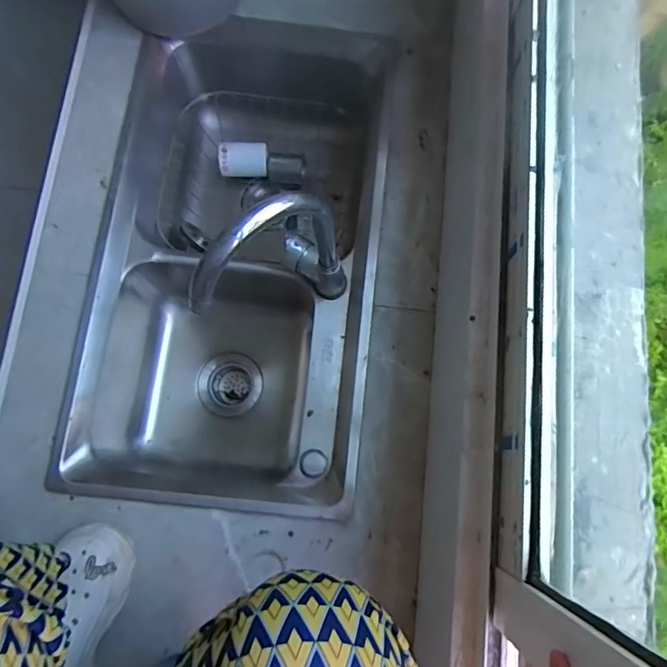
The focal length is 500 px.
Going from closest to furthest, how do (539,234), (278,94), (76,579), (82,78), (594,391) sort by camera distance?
(539,234)
(594,391)
(76,579)
(82,78)
(278,94)

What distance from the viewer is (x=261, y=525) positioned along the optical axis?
2.172 ft

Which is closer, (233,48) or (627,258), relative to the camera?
(627,258)

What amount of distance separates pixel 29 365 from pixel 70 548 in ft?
0.846

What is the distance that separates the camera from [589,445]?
1.560 ft

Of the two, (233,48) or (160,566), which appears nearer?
(160,566)

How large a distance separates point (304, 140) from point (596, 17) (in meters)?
0.534

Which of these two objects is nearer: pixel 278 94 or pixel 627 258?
pixel 627 258

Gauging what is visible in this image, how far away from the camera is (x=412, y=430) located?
2.246ft

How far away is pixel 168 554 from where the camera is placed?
0.655 m

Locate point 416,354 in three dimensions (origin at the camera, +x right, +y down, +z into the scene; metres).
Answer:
(0.119, 0.031, 0.710)

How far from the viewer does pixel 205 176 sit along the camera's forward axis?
992mm

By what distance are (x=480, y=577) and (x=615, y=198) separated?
1.358 feet

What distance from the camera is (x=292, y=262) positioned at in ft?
2.309

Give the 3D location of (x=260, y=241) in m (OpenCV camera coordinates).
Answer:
(-0.126, -0.160, 0.890)

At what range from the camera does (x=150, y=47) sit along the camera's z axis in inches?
33.18

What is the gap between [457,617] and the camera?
0.450 m

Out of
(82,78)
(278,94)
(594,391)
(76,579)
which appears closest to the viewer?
(594,391)

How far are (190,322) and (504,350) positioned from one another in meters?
0.594

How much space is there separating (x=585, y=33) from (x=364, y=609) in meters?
0.654

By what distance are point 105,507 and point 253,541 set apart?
0.655 feet

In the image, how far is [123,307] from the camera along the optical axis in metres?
0.774

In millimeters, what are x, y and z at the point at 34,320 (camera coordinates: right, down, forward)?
(-416, -17, 725)
